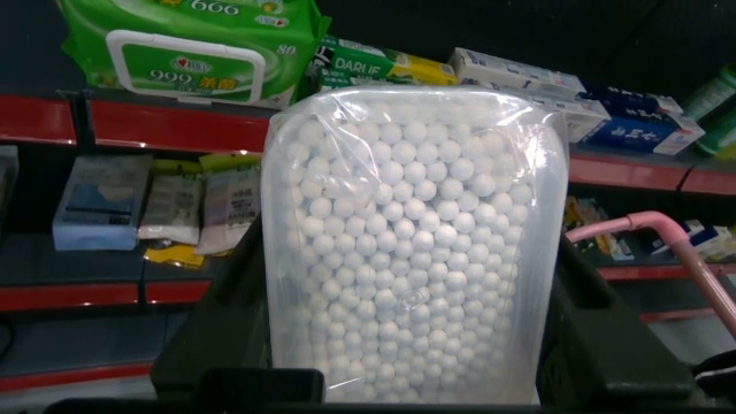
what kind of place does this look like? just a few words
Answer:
store shelves with packaged goods
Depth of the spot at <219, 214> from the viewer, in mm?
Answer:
700 mm
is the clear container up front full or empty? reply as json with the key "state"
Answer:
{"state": "full"}
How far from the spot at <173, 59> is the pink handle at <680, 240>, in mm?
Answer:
720 mm
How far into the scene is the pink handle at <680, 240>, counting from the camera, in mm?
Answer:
580 mm
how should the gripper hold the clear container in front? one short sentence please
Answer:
grip it gently on both sides and keep it level so it doesn't get crushed or slip.
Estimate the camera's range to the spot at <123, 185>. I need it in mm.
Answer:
685 mm
